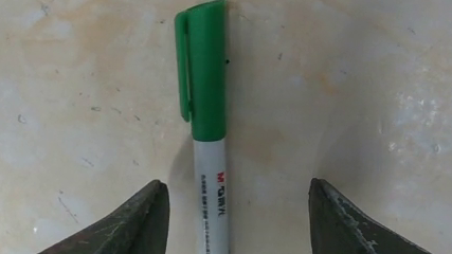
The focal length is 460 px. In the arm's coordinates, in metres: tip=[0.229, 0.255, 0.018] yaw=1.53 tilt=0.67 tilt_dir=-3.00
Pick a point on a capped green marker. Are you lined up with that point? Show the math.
Capped green marker: at (212, 155)
Going straight down, the gripper lands at: (242, 183)
Gap right in the image ≈ -0.008 m
Gap up in the image ≈ 0.011 m
Image right, in the arm's axes = (cos(yaw), sin(yaw)) = (cos(1.53), sin(1.53)) = (0.041, 0.999)
Image up, in the arm's axes = (-sin(yaw), cos(yaw)) = (-0.999, 0.041)
Move = gap right · image right + gap up · image up = -0.008 · (0.041, 0.999) + 0.011 · (-0.999, 0.041) = (-0.011, -0.008) m
Goal = tip + move = (0.229, 0.255) + (-0.011, -0.008) = (0.218, 0.247) m
Length of the move = √((-0.011)² + (-0.008)²) = 0.014 m
Lined up (within 0.02 m)? 0.014 < 0.02, so yes
